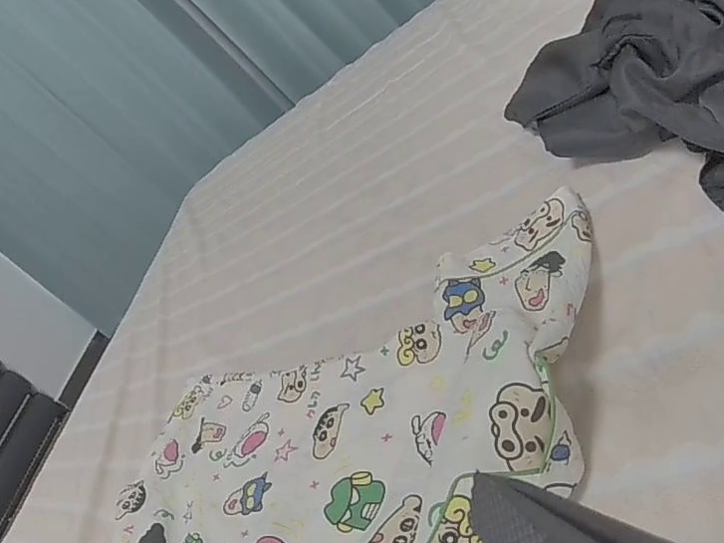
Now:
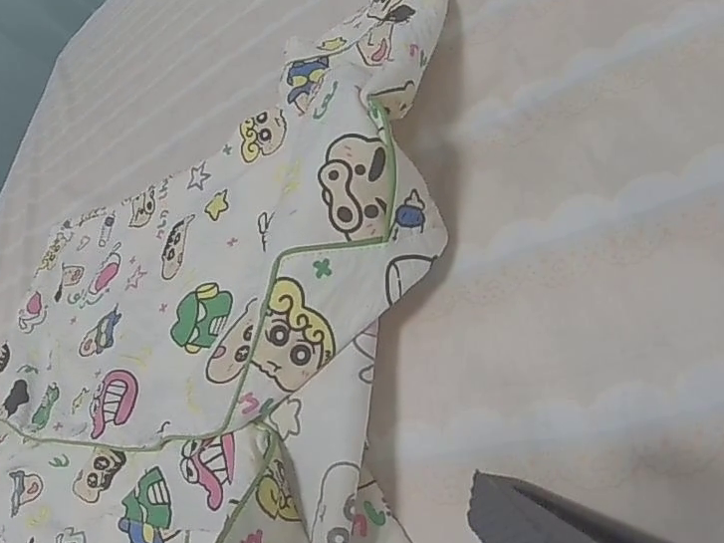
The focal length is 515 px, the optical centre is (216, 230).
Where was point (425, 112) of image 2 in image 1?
[570, 352]
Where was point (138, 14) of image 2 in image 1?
[274, 177]
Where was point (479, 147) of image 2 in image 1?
[612, 389]
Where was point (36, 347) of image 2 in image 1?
[173, 494]
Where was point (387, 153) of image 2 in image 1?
[548, 402]
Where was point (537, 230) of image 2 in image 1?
[654, 467]
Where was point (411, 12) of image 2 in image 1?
[562, 261]
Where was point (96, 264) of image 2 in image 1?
[240, 428]
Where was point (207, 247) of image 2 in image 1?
[362, 438]
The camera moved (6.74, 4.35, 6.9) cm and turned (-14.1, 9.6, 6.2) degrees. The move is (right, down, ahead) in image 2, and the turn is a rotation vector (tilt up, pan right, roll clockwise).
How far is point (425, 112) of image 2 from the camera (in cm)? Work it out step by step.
In image 1: (570, 352)
Lens distortion: too large to triangulate
Depth ≈ 27.9 cm
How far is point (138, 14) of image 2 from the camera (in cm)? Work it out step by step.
In image 1: (274, 177)
Lens distortion: too large to triangulate
Depth ≈ 93.4 cm
